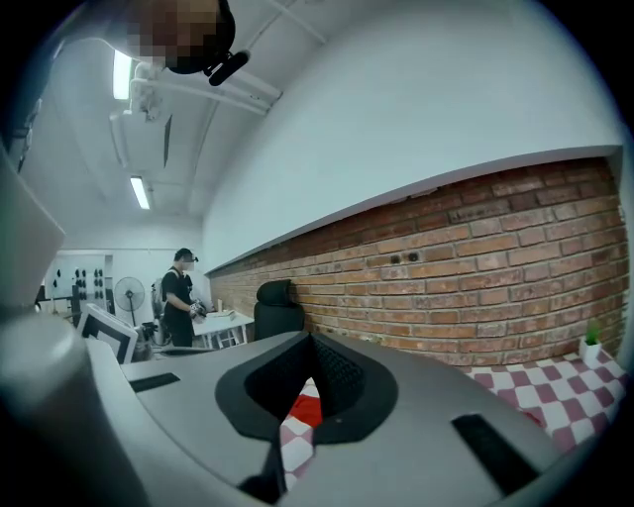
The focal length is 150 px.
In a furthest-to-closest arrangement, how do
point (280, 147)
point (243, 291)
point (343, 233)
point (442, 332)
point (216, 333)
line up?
1. point (243, 291)
2. point (216, 333)
3. point (280, 147)
4. point (343, 233)
5. point (442, 332)

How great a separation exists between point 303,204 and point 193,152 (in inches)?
92.62

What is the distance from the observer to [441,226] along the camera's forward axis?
435mm

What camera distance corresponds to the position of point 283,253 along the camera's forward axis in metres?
1.09

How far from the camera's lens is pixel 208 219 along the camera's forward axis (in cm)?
283.6

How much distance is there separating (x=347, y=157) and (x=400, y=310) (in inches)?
26.28

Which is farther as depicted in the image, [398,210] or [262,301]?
[262,301]

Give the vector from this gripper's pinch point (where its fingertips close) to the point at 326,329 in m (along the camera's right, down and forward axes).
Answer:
(0.088, 0.350, 0.700)

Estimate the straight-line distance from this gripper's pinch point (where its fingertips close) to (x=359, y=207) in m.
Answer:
0.56

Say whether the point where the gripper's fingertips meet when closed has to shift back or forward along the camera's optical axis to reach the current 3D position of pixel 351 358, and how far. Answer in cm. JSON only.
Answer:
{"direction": "back", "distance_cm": 4.0}

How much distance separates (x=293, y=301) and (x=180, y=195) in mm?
3550

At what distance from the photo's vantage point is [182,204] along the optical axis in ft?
9.28

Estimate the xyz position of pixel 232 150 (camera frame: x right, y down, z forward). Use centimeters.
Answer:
(-122.4, -166.9, 183.3)

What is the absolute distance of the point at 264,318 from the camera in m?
1.01

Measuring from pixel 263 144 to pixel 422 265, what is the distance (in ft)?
4.91

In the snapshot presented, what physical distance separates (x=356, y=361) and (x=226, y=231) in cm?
204.6

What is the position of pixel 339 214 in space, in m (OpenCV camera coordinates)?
(0.116, -0.191, 0.623)

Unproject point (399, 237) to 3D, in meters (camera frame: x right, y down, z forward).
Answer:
(0.350, -0.087, 0.547)

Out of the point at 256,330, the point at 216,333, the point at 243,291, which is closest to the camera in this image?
the point at 256,330

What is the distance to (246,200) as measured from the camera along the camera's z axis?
4.227ft

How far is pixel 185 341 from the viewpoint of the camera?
3.963 feet

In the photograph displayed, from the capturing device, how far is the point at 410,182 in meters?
0.39

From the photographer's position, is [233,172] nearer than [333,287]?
No

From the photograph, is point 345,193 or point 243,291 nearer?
point 345,193

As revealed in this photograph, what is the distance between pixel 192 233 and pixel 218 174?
6.834ft

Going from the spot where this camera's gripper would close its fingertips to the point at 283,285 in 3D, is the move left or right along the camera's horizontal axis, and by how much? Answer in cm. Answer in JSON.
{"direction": "left", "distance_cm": 17.0}

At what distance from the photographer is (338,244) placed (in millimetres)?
756
